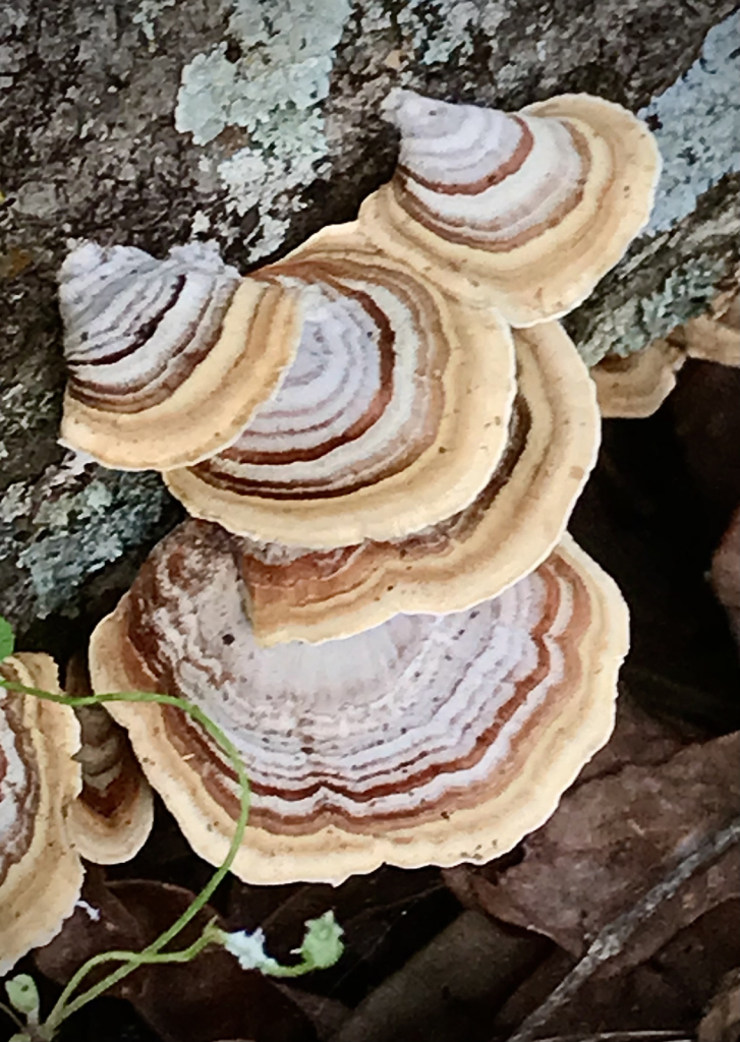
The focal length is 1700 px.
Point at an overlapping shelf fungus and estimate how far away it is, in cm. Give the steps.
Location: (374, 497)
Endpoints: (298, 878), (442, 103)
Span in the image = √((442 - 298)² + (878 - 103)²) = 788 px
Actual span ≈ 8.7 cm
Distance from the camera = focal length × actual span / span in the image = 1700 × 8.7 / 788 = 18.8 cm
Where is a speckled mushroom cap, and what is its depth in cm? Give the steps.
Location: (365, 717)
Endpoints: (112, 708), (612, 717)
Span in the image = √((612 - 112)² + (717 - 708)²) = 500 px
Actual span ≈ 6.0 cm
Distance from the camera = focal length × actual span / span in the image = 1700 × 6.0 / 500 = 20.4 cm
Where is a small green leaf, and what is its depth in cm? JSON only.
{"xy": [322, 941], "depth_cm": 22.0}
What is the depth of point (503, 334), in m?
0.181
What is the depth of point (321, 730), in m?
0.204
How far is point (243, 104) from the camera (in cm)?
17.8
